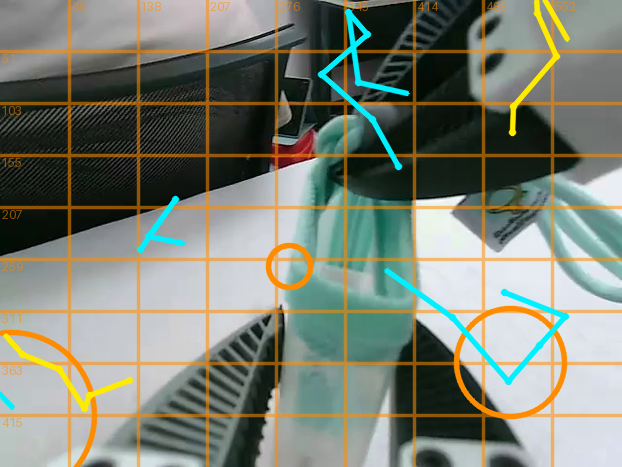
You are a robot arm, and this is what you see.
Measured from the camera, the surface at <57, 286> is 45.1 cm away.
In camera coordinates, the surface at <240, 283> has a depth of 42.8 cm.
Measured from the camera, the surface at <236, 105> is 59.3 cm away.
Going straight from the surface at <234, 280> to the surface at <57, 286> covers 18.5 cm.
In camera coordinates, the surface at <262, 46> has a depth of 55.0 cm.
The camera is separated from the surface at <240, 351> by 11.3 cm.
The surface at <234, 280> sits 43.2 cm from the camera.
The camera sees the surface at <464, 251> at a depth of 43.7 cm.
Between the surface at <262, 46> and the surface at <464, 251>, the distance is 34.8 cm.
